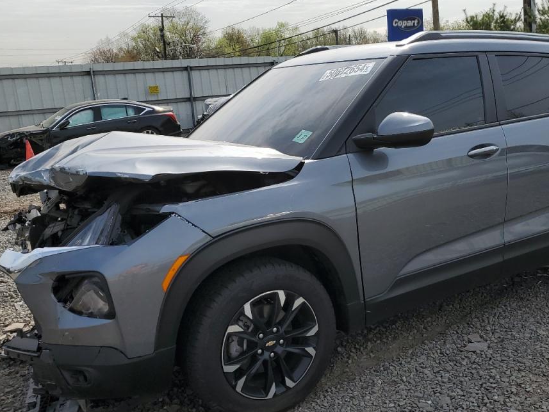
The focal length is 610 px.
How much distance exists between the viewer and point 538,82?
3974 millimetres

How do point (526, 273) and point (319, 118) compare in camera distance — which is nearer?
point (319, 118)

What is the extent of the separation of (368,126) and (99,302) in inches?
63.7

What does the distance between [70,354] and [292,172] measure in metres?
1.31

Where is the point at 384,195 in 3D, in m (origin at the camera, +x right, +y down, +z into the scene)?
(0.58, -0.06, 3.17)

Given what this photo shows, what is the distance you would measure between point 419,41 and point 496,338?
1891 mm

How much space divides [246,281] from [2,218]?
734 centimetres

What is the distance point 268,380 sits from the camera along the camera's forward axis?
9.67 feet

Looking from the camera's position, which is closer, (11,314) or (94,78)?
(11,314)

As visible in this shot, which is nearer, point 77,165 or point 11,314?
point 77,165

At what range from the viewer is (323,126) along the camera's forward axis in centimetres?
325

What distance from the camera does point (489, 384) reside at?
318 centimetres

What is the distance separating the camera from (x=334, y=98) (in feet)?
11.1

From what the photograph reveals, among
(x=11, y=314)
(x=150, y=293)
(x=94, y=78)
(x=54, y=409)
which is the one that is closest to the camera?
(x=150, y=293)

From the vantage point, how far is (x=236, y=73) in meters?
24.6

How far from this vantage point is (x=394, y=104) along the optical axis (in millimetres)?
3340

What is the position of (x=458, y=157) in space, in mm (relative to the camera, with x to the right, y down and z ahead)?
(1052, -275, 3429)

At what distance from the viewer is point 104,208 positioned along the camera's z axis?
2.90m

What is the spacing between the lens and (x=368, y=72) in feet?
11.2

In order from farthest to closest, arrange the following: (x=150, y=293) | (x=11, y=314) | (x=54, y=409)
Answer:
1. (x=11, y=314)
2. (x=54, y=409)
3. (x=150, y=293)

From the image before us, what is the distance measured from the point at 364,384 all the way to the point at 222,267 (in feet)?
3.61

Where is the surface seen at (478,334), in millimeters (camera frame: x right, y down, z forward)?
(1306, 825, 3788)

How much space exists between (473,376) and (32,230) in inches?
103
